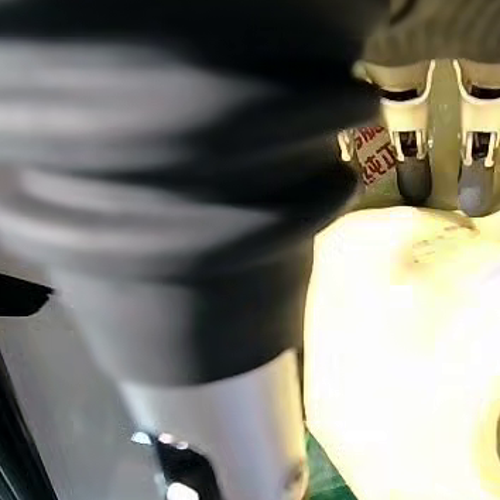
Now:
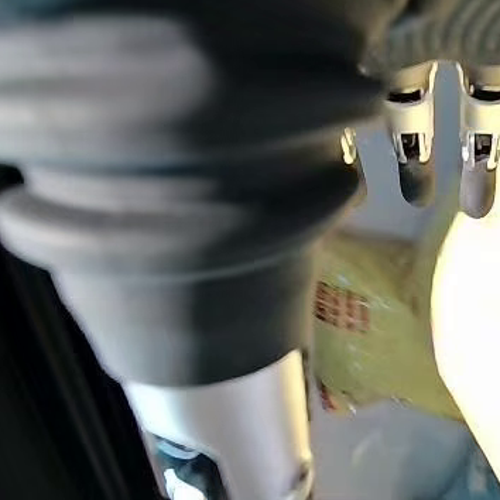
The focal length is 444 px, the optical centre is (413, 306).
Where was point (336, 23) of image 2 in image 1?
on the gripper
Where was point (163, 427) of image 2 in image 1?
on the gripper
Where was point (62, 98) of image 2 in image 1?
on the gripper
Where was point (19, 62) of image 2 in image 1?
on the gripper
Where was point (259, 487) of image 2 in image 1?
on the gripper
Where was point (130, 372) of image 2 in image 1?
on the gripper
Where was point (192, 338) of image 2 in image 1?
on the gripper
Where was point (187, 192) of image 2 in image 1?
on the gripper
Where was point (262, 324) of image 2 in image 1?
on the gripper
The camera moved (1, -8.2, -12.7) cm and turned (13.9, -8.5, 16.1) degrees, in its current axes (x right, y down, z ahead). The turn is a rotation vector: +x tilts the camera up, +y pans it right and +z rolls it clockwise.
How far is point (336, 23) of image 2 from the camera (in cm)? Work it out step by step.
Same point in image 1: it moves with the camera, so can't triangulate
Depth ~ 5.0 cm
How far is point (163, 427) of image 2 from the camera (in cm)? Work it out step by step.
Same point in image 1: it moves with the camera, so can't triangulate
Depth ~ 6.9 cm
